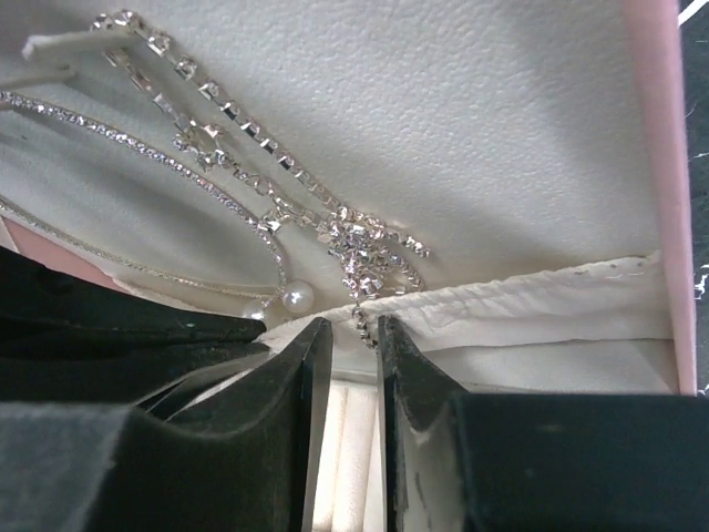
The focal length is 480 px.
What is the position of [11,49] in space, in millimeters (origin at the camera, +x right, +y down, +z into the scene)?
(-63, -40, 91)

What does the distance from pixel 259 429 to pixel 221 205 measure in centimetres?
8.1

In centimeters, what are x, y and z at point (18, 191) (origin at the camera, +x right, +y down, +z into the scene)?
(-10.9, -2.4, 16.0)

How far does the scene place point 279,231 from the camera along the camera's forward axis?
133 mm

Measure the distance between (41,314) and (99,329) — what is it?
0.02 m

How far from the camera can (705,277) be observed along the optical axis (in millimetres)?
198

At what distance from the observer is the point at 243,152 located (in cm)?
10.3

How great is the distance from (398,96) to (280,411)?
0.176 ft

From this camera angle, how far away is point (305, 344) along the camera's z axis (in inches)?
4.59

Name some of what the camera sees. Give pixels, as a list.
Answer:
- crystal chain (366, 249)

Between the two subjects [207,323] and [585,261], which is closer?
[585,261]

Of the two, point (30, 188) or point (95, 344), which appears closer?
point (95, 344)

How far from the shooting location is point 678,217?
3.07 inches

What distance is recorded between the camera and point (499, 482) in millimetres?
30

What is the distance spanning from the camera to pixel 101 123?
108 millimetres

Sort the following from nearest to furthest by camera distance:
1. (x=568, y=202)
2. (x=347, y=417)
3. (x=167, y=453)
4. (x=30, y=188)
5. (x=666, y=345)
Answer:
(x=167, y=453), (x=568, y=202), (x=666, y=345), (x=30, y=188), (x=347, y=417)

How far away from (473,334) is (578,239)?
52 mm

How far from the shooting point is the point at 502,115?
0.07m
